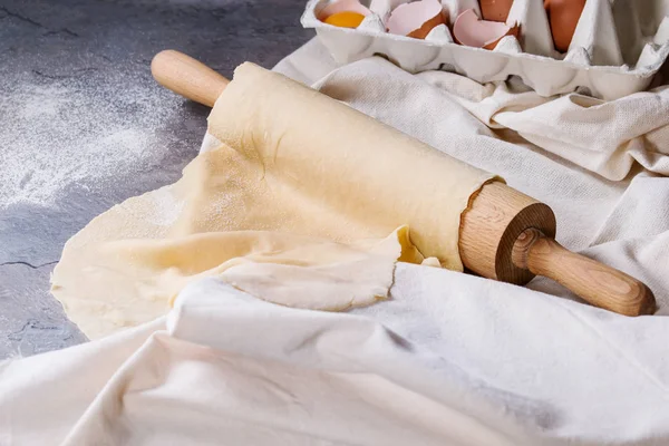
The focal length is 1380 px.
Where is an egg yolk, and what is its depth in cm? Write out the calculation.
Position in the image: (345, 19)
Edge pixels: (323, 20), (364, 19)
Size in the image = √((364 - 323)² + (20 - 19)²) = 41 px
Real size ≈ 3.3 cm
Depth = focal length × real size / size in the image = 1380 × 3.3 / 41 = 111.1 cm
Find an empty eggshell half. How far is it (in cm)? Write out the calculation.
Position in the image: (480, 30)
Edge pixels: (453, 27), (516, 36)
Size in the image = √((516 - 453)² + (36 - 27)²) = 64 px
Real size ≈ 5.2 cm
Depth = focal length × real size / size in the image = 1380 × 5.2 / 64 = 112.1 cm
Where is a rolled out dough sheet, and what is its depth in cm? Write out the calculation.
Position in the image: (273, 211)
Edge pixels: (56, 268), (487, 174)
Size in the image = √((487 - 56)² + (268 - 174)²) = 441 px
Real size ≈ 30.1 cm
Depth = focal length × real size / size in the image = 1380 × 30.1 / 441 = 94.2 cm
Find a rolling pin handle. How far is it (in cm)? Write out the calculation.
Position in the image: (582, 274)
Edge pixels: (515, 242), (655, 309)
Size in the image = √((655 - 515)² + (309 - 242)²) = 155 px
Real size ≈ 9.7 cm
Depth = focal length × real size / size in the image = 1380 × 9.7 / 155 = 86.4 cm
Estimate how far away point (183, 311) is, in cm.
79.5
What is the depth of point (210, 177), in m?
1.017
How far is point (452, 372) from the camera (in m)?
0.780
